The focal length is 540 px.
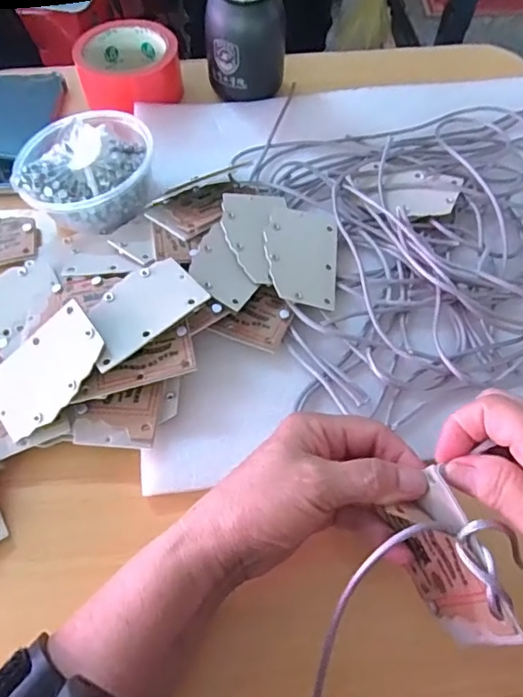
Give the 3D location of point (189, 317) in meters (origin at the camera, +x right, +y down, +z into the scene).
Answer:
(-0.049, -0.021, 0.364)

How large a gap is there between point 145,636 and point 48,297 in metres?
0.24

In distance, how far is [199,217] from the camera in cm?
41.6

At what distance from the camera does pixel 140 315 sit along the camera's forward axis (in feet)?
1.16

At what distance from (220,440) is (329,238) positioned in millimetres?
177

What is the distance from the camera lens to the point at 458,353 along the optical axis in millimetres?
374

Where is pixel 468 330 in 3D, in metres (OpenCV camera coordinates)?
(0.148, -0.013, 0.384)

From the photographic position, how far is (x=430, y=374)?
1.196 ft

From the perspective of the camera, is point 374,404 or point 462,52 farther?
point 462,52

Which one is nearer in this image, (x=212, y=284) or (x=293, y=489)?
(x=293, y=489)

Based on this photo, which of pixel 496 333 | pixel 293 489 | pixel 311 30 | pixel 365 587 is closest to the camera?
pixel 293 489

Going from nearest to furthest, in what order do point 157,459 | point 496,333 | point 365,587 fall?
point 365,587 → point 157,459 → point 496,333

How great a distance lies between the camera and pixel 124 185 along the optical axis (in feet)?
1.36

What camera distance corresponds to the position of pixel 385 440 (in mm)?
291

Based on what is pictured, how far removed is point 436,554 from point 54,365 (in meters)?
0.25

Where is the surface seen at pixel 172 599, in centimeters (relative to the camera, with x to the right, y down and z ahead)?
(-4.2, 11.9, 25.4)

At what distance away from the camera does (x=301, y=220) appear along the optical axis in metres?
0.42

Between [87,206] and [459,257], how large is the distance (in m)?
0.29

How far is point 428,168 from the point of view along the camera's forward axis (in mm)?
454

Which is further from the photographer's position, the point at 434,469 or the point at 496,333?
the point at 496,333

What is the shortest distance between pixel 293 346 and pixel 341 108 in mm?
281

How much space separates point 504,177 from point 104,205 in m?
0.33

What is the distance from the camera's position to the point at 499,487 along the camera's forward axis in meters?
0.25
